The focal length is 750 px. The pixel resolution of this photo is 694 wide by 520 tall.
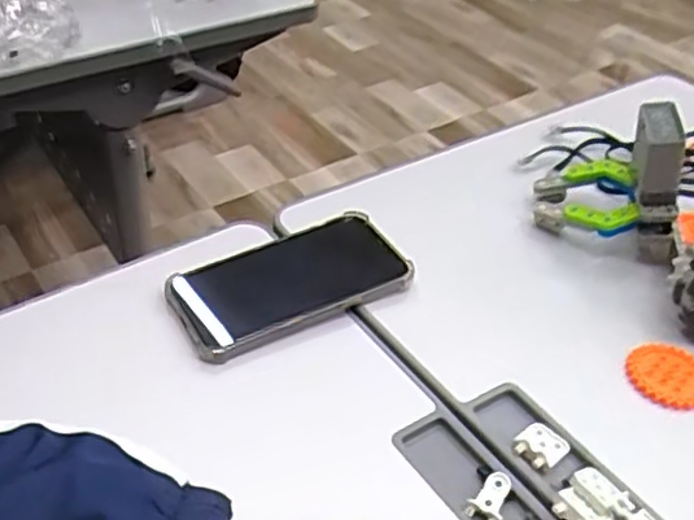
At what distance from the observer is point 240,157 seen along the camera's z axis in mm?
1768

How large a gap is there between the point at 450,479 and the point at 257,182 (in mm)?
1434

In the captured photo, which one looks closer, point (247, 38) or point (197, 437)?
point (197, 437)

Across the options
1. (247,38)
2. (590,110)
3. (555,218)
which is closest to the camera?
(555,218)

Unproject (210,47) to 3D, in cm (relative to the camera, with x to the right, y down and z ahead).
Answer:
(-16.0, -24.4, 87.2)

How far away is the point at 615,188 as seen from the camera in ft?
2.179

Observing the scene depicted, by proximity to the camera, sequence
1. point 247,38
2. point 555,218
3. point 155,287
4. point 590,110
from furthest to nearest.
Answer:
point 247,38 > point 590,110 > point 555,218 > point 155,287

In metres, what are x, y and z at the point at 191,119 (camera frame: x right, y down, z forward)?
(-0.404, -0.358, 1.924)

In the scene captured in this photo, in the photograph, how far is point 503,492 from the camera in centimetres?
42.7

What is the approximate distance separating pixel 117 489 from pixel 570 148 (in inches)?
20.51

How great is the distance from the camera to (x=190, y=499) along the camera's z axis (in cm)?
35.5

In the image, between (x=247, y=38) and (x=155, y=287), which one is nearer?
(x=155, y=287)

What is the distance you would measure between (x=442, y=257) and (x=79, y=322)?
11.75 inches

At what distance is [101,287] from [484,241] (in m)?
0.310

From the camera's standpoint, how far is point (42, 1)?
0.748m

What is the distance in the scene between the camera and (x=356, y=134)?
2.000m

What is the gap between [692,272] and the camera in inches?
20.61

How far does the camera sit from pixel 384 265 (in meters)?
0.536

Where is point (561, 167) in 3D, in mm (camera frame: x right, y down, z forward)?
(179, -77, 676)

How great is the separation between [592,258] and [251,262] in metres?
0.259

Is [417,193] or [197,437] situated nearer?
[197,437]

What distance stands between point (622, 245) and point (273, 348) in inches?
10.92

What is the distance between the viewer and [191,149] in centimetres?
172.3
